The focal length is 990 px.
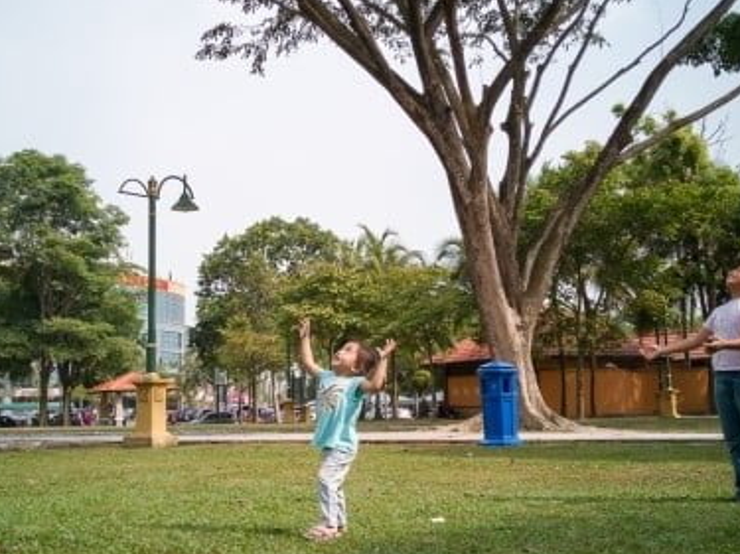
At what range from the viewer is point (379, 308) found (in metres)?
44.3

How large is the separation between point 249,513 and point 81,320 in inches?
1718

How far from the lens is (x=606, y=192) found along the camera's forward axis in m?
34.0

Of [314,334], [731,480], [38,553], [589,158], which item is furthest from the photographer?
[314,334]

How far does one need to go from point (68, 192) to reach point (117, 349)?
26.5 ft

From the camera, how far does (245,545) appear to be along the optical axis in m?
5.12

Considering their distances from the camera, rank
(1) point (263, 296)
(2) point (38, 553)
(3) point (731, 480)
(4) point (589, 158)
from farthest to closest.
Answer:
1. (1) point (263, 296)
2. (4) point (589, 158)
3. (3) point (731, 480)
4. (2) point (38, 553)

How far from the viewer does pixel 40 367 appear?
4883 centimetres

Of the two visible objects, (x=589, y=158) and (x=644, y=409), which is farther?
(x=644, y=409)

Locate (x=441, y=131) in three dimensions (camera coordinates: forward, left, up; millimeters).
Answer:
(17374, -1238, 2557)

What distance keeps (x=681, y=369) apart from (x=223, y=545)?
4415cm

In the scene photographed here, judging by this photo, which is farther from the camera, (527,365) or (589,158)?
(589,158)

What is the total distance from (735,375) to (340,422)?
3.17m

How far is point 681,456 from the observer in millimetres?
12128

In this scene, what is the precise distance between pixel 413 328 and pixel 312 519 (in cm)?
3299

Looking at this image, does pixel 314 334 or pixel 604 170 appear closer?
pixel 604 170

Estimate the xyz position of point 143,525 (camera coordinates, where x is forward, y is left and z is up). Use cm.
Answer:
(586, 135, -148)

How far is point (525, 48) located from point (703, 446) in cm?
738

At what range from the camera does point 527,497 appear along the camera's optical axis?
732 cm

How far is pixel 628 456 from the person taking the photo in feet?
40.1

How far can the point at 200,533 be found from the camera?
5.53 m

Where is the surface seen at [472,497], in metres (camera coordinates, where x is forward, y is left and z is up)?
(7.35, -0.76, -1.63)

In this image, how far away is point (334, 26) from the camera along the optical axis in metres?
16.9
